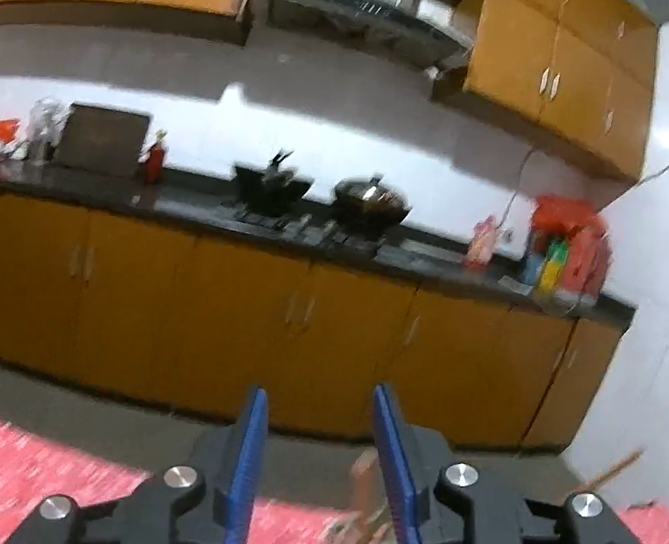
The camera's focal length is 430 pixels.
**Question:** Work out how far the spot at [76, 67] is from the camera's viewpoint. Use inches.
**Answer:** The camera is 60.0 inches from the spot at [76, 67].

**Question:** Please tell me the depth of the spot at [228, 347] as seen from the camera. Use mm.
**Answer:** 1384 millimetres.

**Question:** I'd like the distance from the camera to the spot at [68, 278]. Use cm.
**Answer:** It's roughly 122.3 centimetres from the lens.

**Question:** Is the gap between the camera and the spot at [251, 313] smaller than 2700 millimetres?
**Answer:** yes

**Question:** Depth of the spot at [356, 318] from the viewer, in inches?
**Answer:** Estimated at 56.4 inches.

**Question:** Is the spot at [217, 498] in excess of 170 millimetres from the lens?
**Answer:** no

